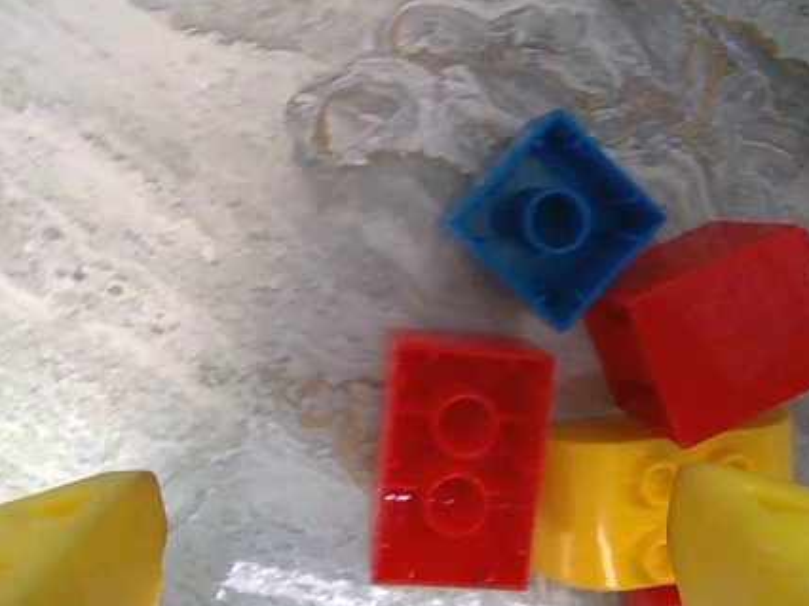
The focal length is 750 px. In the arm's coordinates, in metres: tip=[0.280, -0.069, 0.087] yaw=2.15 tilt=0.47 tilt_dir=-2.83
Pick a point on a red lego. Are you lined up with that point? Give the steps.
Red lego: at (466, 399)
Where the gripper would land: (376, 411)
Offset right in the picture: about 0.018 m
Offset up in the picture: about 0.002 m
Picture right, in the arm's axes = (cos(yaw), sin(yaw)) = (cos(2.15), sin(2.15)) = (-0.547, 0.837)
Picture up, in the arm's axes = (-sin(yaw), cos(yaw)) = (-0.837, -0.547)
Move = offset right * picture right + offset up * picture up = 0.018 * (-0.547, 0.837) + 0.002 * (-0.837, -0.547) = (-0.012, 0.014) m
New position = tip + move = (0.280, -0.069) + (-0.012, 0.014) = (0.268, -0.055) m
Length of the move = sqrt((-0.012)^2 + 0.014^2) = 0.018 m
Lined up (within 0.02 m)? 0.018 < 0.02, so yes
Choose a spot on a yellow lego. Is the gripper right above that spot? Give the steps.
Yellow lego: at (610, 473)
Where the gripper would land: (376, 411)
Offset right in the picture: about 0.049 m
Offset up in the picture: about -0.015 m
Picture right, in the arm's axes = (cos(yaw), sin(yaw)) = (cos(2.15), sin(2.15)) = (-0.547, 0.837)
Picture up, in the arm's axes = (-sin(yaw), cos(yaw)) = (-0.837, -0.547)
Move = offset right * picture right + offset up * picture up = 0.049 * (-0.547, 0.837) + (-0.015) * (-0.837, -0.547) = (-0.014, 0.049) m
New position = tip + move = (0.280, -0.069) + (-0.014, 0.049) = (0.266, -0.020) m
Length of the move = sqrt((-0.014)^2 + 0.049^2) = 0.051 m
Lined up (within 0.02 m)? 0.051 >= 0.02, so no
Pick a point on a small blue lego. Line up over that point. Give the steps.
Small blue lego: at (555, 219)
Where the gripper would land: (376, 411)
Offset right in the picture: about 0.037 m
Offset up in the picture: about 0.038 m
Picture right, in the arm's axes = (cos(yaw), sin(yaw)) = (cos(2.15), sin(2.15)) = (-0.547, 0.837)
Picture up, in the arm's axes = (-sin(yaw), cos(yaw)) = (-0.837, -0.547)
Move = offset right * picture right + offset up * picture up = 0.037 * (-0.547, 0.837) + 0.038 * (-0.837, -0.547) = (-0.052, 0.010) m
New position = tip + move = (0.280, -0.069) + (-0.052, 0.010) = (0.228, -0.059) m
Length of the move = sqrt((-0.052)^2 + 0.010^2) = 0.053 m
Lined up to begin with (within 0.02 m)? 0.053 >= 0.02, so no
